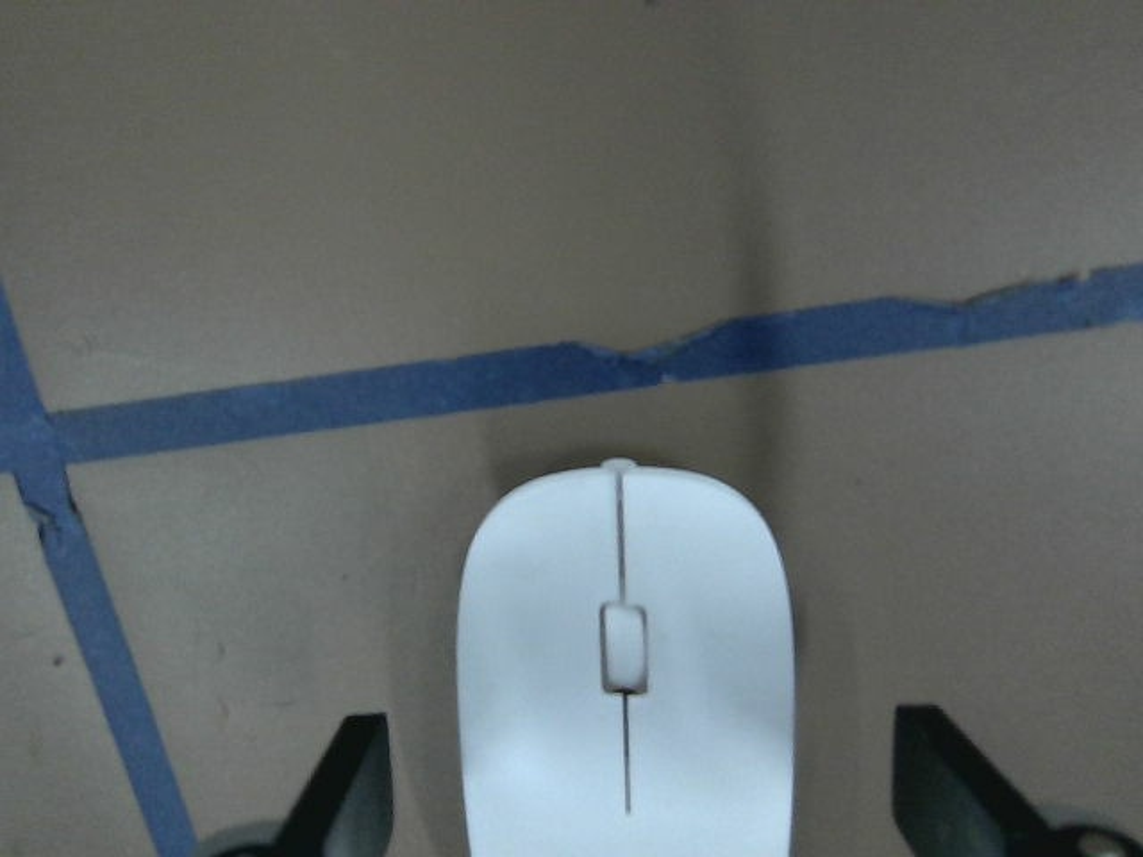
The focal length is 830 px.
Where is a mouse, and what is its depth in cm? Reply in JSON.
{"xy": [625, 624], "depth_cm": 13.7}
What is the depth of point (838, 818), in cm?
17.2
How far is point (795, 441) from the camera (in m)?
0.148
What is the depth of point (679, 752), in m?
0.140
